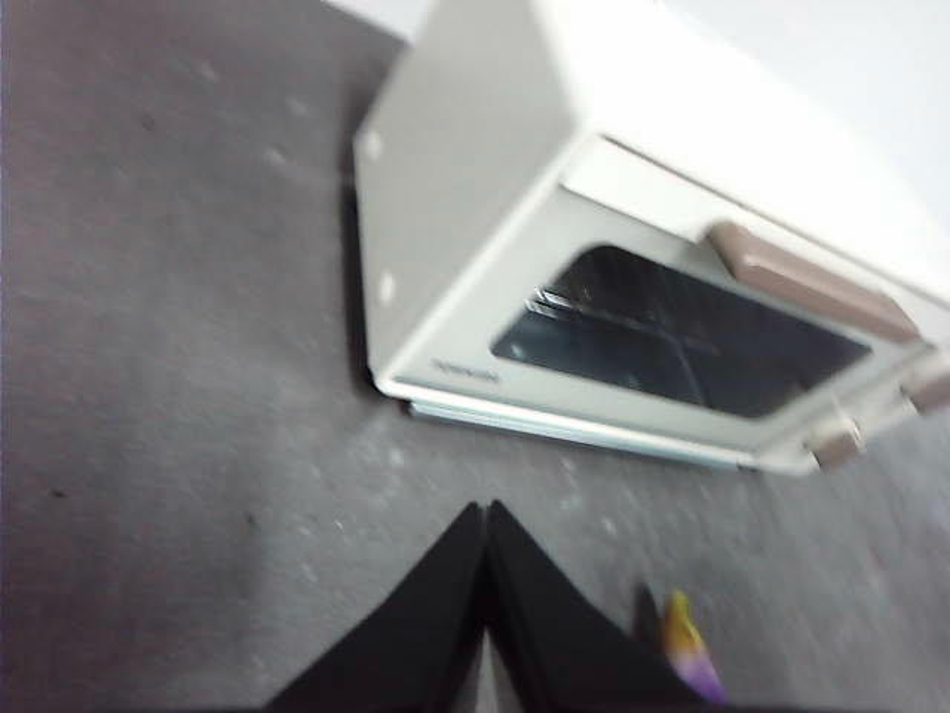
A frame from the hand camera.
For the next grasp on the handle seen at column 757, row 263, shift left or shift right?

right

How far is it, along the gripper's heading, from the fingertips to the handle seen at column 757, row 263? Roughly is fine.

6 inches

